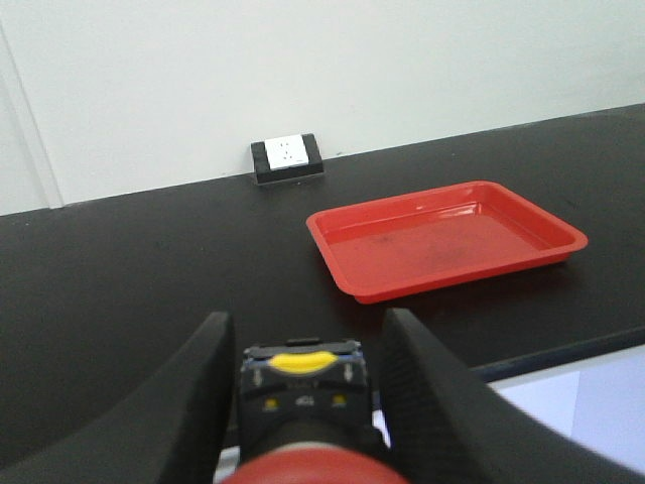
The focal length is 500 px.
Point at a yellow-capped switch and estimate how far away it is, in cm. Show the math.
Pixel: (298, 363)
Edges: (269, 364), (335, 361)
Apparent size = √((335 − 269)² + (364 − 361)²) = 66 px
Actual size ≈ 1.4 cm
Distance = focal length × actual size / apparent size = 500 × 1.4 / 66 = 10.6 cm
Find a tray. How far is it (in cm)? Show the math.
Pixel: (399, 246)
Edges: (326, 261), (547, 212)
Apparent size = √((547 − 326)² + (261 − 212)²) = 226 px
Actual size ≈ 32.8 cm
Distance = focal length × actual size / apparent size = 500 × 32.8 / 226 = 72.6 cm
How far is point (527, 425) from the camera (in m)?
0.072
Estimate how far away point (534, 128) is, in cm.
119.9
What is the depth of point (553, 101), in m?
1.240
